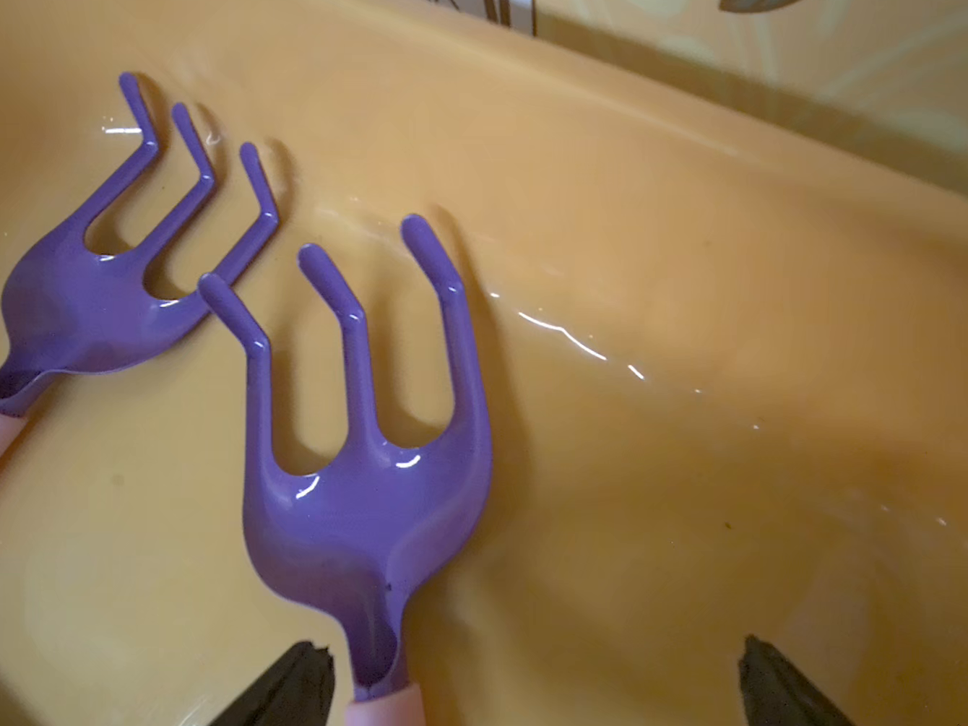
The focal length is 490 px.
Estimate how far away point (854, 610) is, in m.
0.12
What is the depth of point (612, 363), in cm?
14.6
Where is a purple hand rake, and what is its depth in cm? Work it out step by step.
Position in the image: (369, 511)
Endpoints: (248, 550), (482, 507)
Span in pixels = √((482 − 248)² + (550 − 507)²) = 238 px
True span ≈ 7.0 cm
Depth = focal length × true span ÷ span in pixels = 490 × 7.0 ÷ 238 = 14.4 cm
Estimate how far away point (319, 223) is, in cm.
17.3
